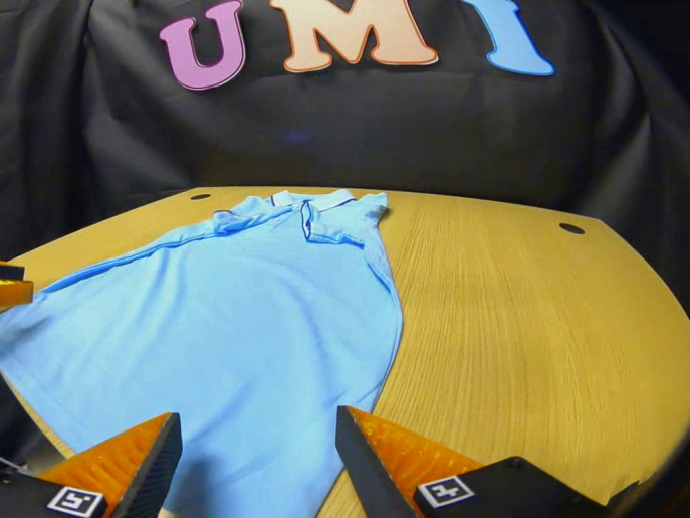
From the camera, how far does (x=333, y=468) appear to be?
125 mm

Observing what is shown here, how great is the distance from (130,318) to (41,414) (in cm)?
13.4

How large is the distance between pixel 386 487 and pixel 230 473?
0.285ft

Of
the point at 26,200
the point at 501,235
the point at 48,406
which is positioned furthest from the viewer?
the point at 26,200

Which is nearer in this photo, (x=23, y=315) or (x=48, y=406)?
(x=48, y=406)

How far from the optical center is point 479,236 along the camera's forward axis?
1.456 ft

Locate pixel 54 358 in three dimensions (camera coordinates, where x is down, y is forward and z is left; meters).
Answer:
(0.092, 0.170, 0.230)

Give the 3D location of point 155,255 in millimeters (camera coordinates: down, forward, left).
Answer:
(-7, 365, 243)

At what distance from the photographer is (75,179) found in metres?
0.737

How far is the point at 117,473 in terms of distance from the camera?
0.061 meters

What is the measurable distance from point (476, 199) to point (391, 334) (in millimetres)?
567

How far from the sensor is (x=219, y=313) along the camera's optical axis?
0.836ft

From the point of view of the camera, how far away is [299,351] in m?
0.212

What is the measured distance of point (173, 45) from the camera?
623 mm

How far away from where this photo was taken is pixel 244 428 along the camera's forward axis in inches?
5.73

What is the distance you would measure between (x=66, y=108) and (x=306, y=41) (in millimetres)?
783

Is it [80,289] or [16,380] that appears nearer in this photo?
[16,380]

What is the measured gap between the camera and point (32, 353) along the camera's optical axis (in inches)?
6.60

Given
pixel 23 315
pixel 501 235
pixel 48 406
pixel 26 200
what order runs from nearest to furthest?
1. pixel 48 406
2. pixel 23 315
3. pixel 501 235
4. pixel 26 200

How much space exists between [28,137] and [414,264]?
1.044m

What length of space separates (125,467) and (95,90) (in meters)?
1.218

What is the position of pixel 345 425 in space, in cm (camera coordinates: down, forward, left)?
(8.6, 13.2, -0.5)

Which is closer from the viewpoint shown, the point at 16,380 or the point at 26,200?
the point at 16,380
